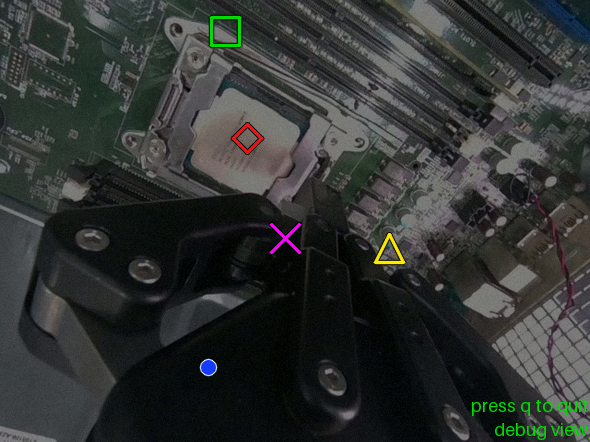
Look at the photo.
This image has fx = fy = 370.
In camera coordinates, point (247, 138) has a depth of 16.9 cm.
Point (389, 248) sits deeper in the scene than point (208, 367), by 15.0 cm.
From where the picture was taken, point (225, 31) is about 15.3 cm away.
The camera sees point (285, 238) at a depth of 11.4 cm.
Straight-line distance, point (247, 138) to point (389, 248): 10.4 cm.
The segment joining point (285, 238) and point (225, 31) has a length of 9.7 cm.
